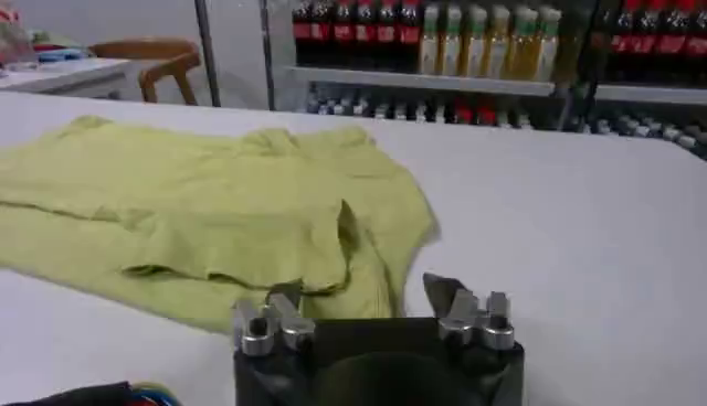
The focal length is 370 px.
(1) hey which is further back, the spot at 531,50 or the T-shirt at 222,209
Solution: spot at 531,50
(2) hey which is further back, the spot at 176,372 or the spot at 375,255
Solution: spot at 375,255
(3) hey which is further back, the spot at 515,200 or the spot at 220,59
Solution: spot at 220,59
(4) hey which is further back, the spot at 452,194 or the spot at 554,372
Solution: spot at 452,194
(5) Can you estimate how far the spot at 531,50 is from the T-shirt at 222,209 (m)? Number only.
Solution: 1.156
